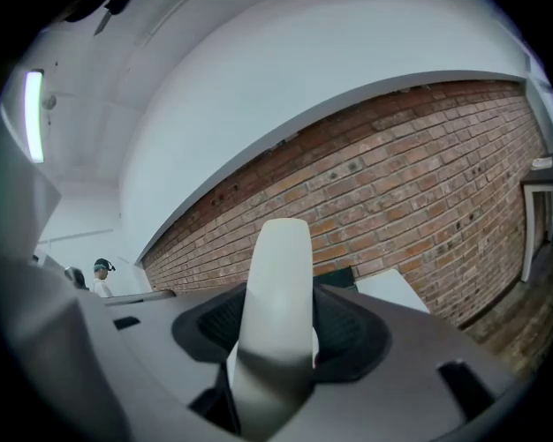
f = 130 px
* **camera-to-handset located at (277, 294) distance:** 8.4 cm
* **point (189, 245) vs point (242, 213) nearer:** point (242, 213)
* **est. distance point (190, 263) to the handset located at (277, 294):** 115.8 cm
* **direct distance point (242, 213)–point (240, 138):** 36.1 cm
